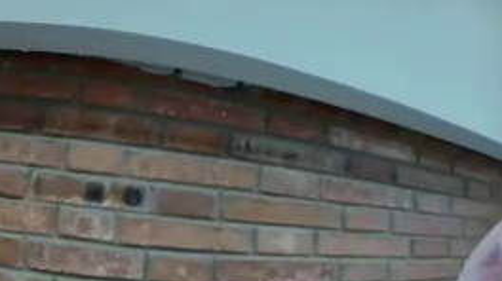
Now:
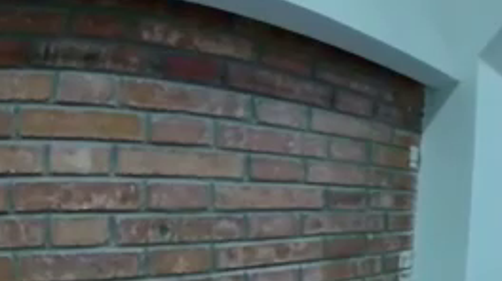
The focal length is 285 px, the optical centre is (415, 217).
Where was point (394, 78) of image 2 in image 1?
out of view
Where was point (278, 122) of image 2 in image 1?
[431, 210]
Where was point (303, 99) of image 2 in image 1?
[447, 191]
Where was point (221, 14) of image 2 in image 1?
[388, 123]
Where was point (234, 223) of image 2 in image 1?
out of view
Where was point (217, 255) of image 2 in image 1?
out of view
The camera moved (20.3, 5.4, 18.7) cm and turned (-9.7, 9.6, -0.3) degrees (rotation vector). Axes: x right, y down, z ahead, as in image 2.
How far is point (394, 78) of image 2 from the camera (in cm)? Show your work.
In image 1: out of view, so can't triangulate
Depth by eye ≈ 74.8 cm
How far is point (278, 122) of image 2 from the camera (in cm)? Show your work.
In image 1: (431, 210)
Lens distortion: too large to triangulate
Depth by eye ≈ 54.6 cm
